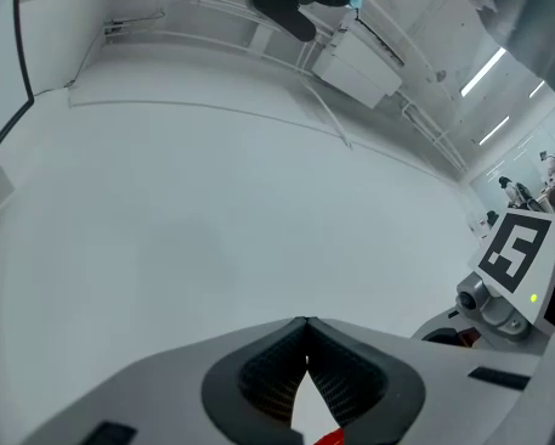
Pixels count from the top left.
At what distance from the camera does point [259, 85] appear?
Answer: Depth: 1223 mm.
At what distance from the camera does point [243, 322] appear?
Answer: Depth: 395 mm.
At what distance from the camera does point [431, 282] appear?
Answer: Depth: 745 mm.
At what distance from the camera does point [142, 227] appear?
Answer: Depth: 427 mm.
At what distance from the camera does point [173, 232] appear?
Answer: Depth: 452 mm.
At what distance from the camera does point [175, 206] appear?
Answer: Depth: 495 mm.
